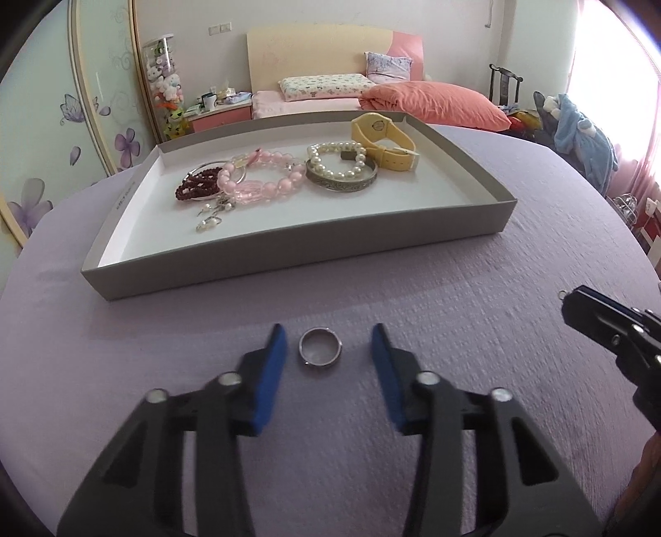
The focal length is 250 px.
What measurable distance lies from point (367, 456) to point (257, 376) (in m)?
0.064

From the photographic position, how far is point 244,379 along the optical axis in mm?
77

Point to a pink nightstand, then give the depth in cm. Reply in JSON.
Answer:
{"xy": [219, 114], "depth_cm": 140.6}

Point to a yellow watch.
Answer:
[381,141]

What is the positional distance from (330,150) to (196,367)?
0.238m

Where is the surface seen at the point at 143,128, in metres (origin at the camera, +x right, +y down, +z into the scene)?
(-1.422, -1.078, 1.317)

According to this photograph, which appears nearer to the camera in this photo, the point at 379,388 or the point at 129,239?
the point at 379,388

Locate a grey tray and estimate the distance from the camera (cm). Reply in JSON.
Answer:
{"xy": [289, 256], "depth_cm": 14.5}

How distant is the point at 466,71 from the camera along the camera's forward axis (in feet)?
5.732

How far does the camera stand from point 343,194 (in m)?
0.202

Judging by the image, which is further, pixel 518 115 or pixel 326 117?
pixel 518 115

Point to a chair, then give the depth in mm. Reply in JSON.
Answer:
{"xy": [505, 88], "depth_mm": 1497}

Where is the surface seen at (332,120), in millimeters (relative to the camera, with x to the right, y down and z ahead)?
(3, -183, 273)

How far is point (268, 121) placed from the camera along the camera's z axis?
259 mm

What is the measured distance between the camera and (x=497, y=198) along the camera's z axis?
0.573 ft

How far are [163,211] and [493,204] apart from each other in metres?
0.273

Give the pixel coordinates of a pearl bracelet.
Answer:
(336, 159)

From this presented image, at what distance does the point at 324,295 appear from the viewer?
0.473 feet

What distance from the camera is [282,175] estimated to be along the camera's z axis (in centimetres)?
22.1

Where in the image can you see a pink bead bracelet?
(260, 178)

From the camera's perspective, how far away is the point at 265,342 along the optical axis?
12.6 cm

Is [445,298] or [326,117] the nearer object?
[445,298]
